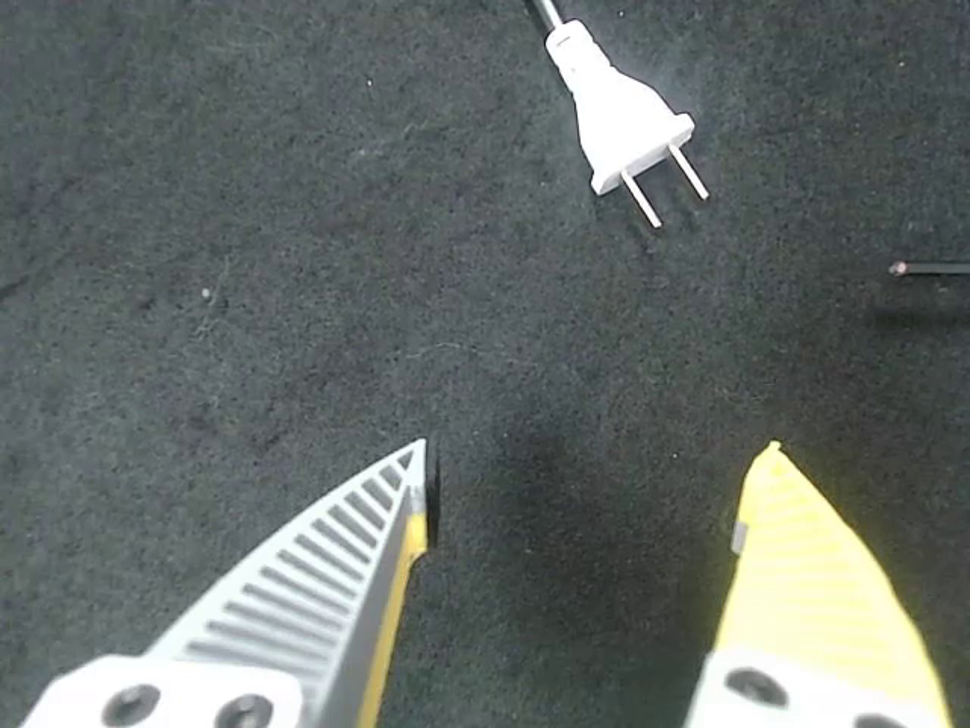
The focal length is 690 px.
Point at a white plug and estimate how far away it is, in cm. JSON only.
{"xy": [631, 129], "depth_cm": 15.4}
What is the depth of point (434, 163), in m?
0.163
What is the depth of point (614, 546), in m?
0.157
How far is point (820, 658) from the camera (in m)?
0.080
